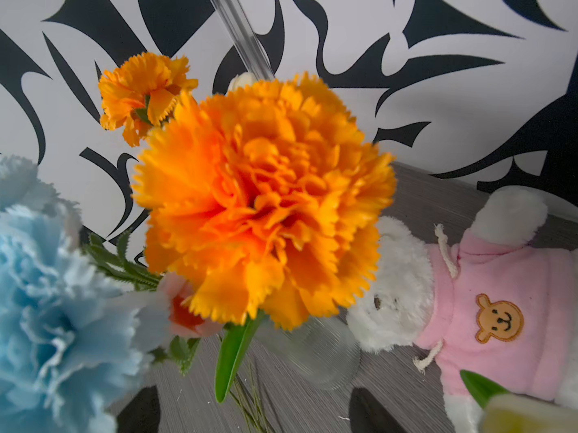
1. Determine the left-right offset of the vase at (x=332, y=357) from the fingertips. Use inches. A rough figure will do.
That's 3 in right.
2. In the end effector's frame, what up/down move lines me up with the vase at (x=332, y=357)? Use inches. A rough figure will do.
It's 6 in down in the gripper's frame.
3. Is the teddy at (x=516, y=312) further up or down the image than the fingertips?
The teddy at (x=516, y=312) is further up in the image.
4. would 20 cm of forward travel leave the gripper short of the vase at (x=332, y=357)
no
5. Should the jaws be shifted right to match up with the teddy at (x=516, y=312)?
yes
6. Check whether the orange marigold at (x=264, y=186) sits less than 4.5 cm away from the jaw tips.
no
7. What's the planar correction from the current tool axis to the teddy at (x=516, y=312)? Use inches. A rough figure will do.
Move 8 in right and 2 in down.
